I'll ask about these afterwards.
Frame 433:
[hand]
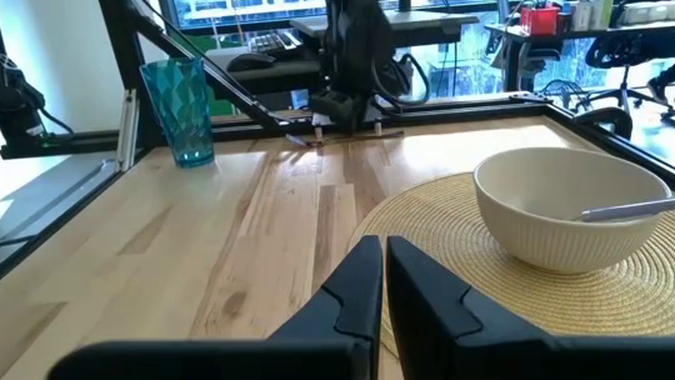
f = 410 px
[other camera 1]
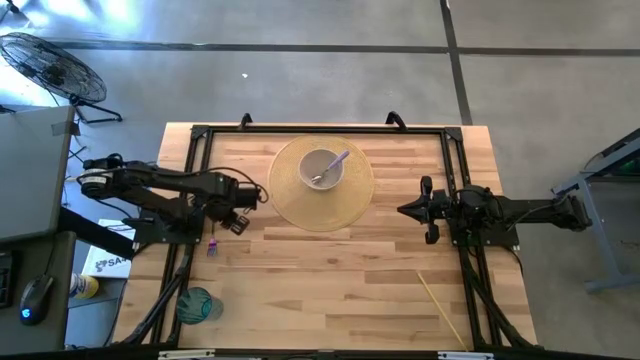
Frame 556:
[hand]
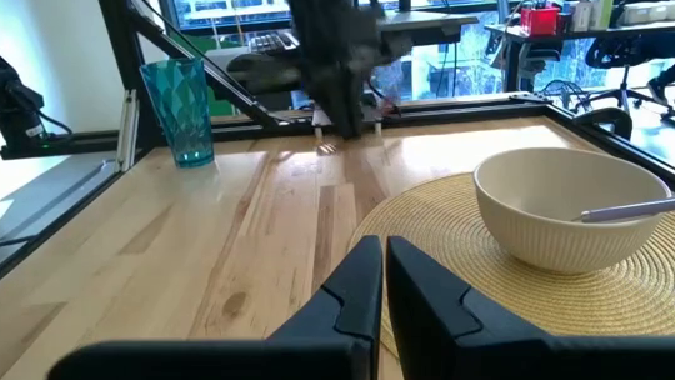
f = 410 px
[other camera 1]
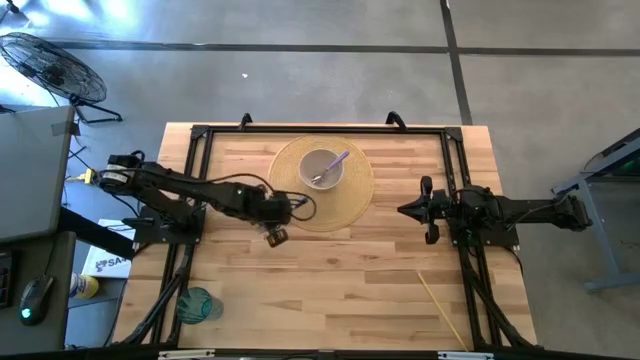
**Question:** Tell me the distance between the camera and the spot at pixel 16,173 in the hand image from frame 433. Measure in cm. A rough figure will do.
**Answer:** 290 centimeters from the camera.

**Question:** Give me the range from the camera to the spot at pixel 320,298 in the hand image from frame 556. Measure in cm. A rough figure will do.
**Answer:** It's 7 centimeters away.

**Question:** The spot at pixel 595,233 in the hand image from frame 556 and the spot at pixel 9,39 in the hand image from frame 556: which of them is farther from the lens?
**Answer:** The spot at pixel 9,39 in the hand image from frame 556 is more distant.

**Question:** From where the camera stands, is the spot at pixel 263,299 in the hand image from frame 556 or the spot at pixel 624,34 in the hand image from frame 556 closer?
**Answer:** The spot at pixel 263,299 in the hand image from frame 556, I think.

